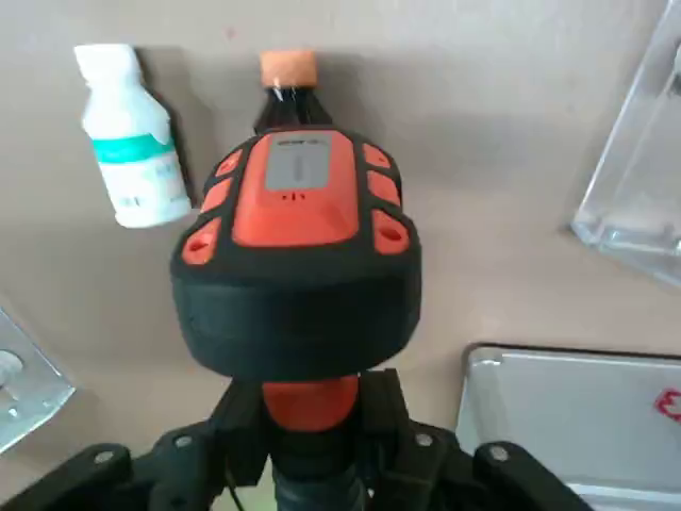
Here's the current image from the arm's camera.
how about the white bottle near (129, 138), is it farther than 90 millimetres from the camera yes
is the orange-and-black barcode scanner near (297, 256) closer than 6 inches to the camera yes
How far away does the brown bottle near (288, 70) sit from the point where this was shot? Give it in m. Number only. 0.204
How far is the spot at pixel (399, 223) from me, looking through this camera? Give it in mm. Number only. 90
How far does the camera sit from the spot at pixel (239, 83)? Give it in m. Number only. 0.243
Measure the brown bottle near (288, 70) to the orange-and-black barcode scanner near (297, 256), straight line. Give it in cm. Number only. 15.7
